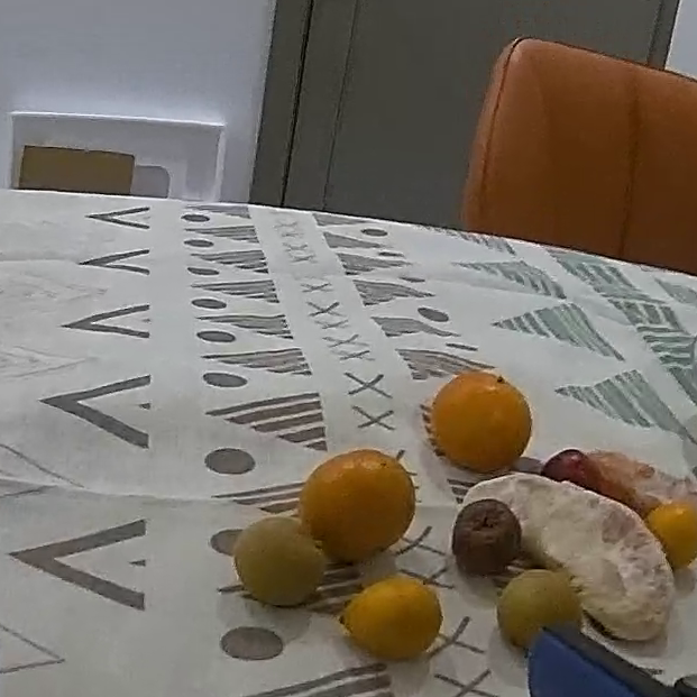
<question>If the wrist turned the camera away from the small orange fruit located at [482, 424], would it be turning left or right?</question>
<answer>left</answer>
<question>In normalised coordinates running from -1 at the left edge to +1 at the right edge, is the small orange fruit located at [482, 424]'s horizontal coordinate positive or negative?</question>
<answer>positive</answer>
